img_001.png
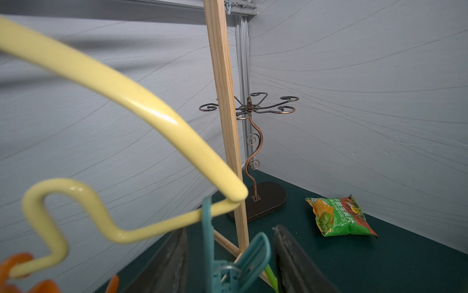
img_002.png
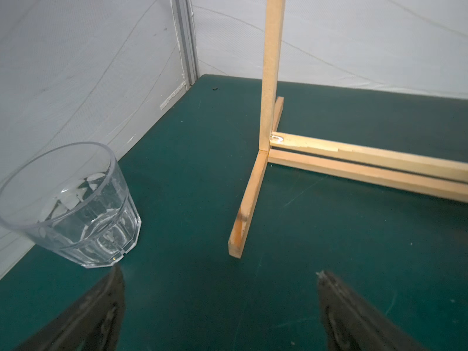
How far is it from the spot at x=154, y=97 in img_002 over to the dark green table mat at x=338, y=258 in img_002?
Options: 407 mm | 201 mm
407 mm

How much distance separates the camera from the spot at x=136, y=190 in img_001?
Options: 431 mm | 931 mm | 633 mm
431 mm

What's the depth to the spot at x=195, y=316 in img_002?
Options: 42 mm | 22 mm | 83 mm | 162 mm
162 mm

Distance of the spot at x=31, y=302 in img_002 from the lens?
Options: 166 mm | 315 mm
166 mm

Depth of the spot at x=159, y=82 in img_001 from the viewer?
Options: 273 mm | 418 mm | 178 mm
418 mm

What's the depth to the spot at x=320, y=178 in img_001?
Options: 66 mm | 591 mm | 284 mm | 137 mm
591 mm

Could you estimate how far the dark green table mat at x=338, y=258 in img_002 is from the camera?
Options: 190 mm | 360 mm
190 mm

